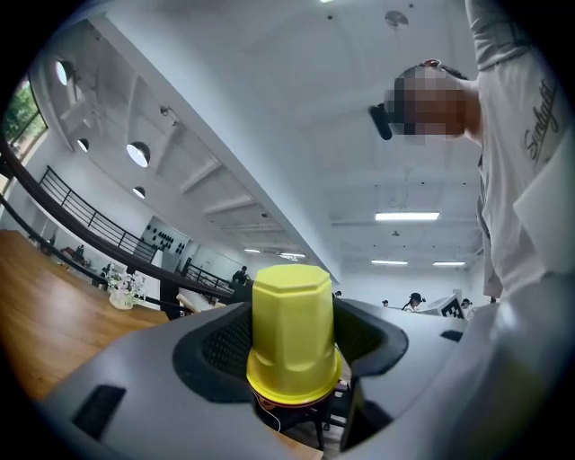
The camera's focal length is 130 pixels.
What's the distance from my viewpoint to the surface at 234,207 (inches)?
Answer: 197.0 in
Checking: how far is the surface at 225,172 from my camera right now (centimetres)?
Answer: 365.1 cm
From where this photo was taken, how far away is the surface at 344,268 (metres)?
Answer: 5.906 m
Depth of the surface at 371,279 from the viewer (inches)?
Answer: 204.8 in
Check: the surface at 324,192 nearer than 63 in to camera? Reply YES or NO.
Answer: NO
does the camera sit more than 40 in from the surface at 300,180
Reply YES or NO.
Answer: YES
